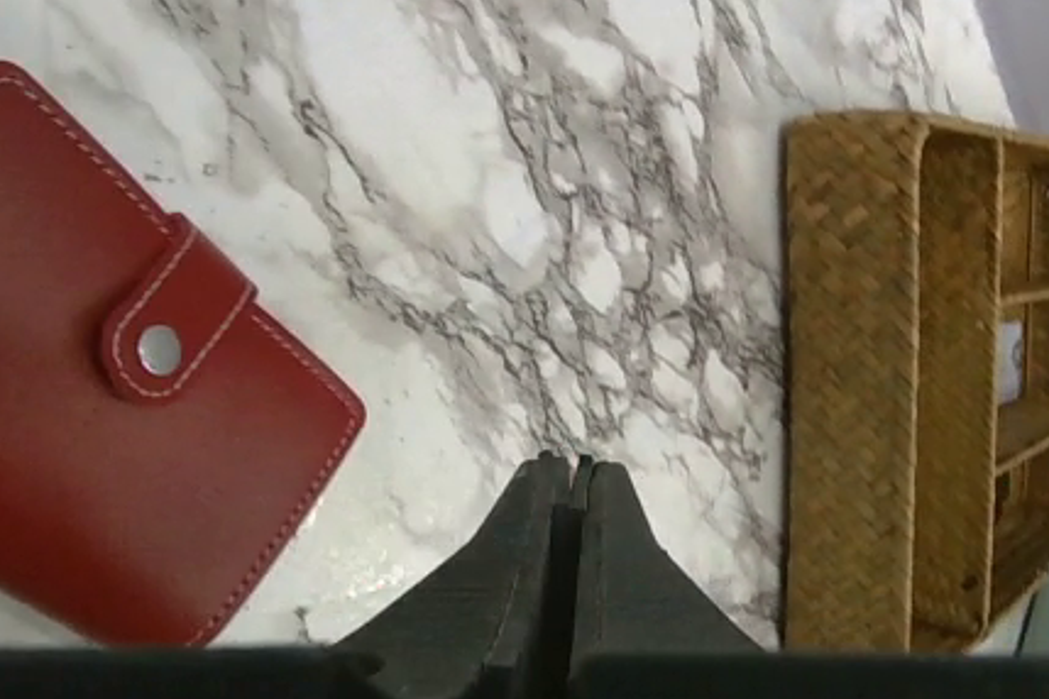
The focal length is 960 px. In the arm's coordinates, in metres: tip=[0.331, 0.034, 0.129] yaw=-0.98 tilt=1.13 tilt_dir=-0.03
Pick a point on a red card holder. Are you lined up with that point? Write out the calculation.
Red card holder: pixel (69, 399)
Going straight down, the gripper lands at: (264, 438)
Offset right in the image ≈ -0.040 m
Offset up in the image ≈ 0.011 m
Image right, in the arm's axes = (cos(yaw), sin(yaw)) = (cos(-0.98), sin(-0.98)) = (0.557, -0.830)
Image up, in the arm's axes = (-sin(yaw), cos(yaw)) = (0.830, 0.557)
Move = offset right × image right + offset up × image up = -0.040 × (0.557, -0.830) + 0.011 × (0.830, 0.557) = (-0.013, 0.039) m
New position = tip + move = (0.331, 0.034) + (-0.013, 0.039) = (0.318, 0.073) m
Distance to move = √((-0.013)² + 0.039²) = 0.041 m
Lined up (within 0.02 m)? 0.041 ≥ 0.02, so no
